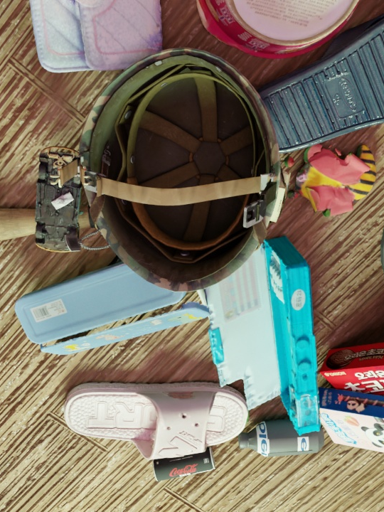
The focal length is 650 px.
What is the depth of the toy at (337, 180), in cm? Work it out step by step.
Opposite edges: (293, 179), (375, 179)
Actual span ≈ 9.2 cm
Apparent span = 375 − 293 = 82 px
Distance = focal length × actual span / apparent span = 650 × 9.2 / 82 = 72.9 cm
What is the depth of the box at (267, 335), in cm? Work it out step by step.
Opposite edges: (283, 236), (298, 433)
Actual span ≈ 23.5 cm
Apparent span = √((298 − 283)² + (433 − 236)²) = 198 px
Distance = focal length × actual span / apparent span = 650 × 23.5 / 198 = 77.1 cm
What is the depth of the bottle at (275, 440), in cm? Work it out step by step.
Opposite edges: (238, 440), (324, 434)
Actual span ≈ 11.4 cm
Apparent span = √((324 − 238)² + (440 − 434)²) = 86 px
Distance = focal length × actual span / apparent span = 650 × 11.4 / 86 = 86.2 cm
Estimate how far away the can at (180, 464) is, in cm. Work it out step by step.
Opposite edges: (154, 472), (213, 458)
Actual span ≈ 8.1 cm
Apparent span = √((213 − 154)² + (472 − 458)²) = 61 px
Distance = focal length × actual span / apparent span = 650 × 8.1 / 61 = 86.3 cm
